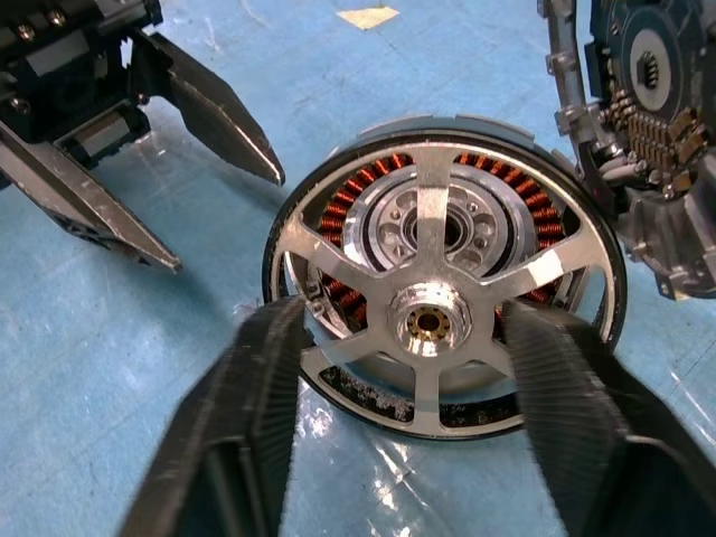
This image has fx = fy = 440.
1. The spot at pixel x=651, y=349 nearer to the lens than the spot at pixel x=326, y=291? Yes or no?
no
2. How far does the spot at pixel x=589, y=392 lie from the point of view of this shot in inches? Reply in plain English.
Looking through the camera, the spot at pixel x=589, y=392 is about 2.6 inches away.
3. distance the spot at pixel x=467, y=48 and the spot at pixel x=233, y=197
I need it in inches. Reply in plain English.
A straight line from the spot at pixel x=467, y=48 to the spot at pixel x=233, y=197 would be 5.9 inches long.
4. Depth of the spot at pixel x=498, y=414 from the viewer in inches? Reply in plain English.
The spot at pixel x=498, y=414 has a depth from the camera of 4.9 inches.
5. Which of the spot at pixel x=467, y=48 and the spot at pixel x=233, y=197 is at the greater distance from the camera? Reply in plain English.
Of the spot at pixel x=467, y=48 and the spot at pixel x=233, y=197, the one farther from the camera is the spot at pixel x=467, y=48.
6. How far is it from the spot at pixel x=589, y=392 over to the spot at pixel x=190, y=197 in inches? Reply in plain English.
The distance separating the spot at pixel x=589, y=392 and the spot at pixel x=190, y=197 is roughly 7.0 inches.
